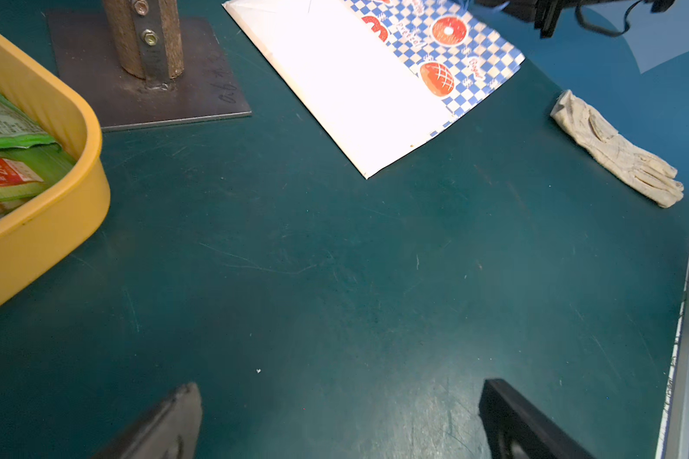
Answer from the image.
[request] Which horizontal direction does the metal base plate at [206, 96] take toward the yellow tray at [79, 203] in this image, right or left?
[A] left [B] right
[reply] A
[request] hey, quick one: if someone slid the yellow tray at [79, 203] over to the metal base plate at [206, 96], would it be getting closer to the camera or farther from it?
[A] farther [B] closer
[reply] A
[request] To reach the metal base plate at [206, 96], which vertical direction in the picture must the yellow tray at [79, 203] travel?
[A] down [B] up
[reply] B
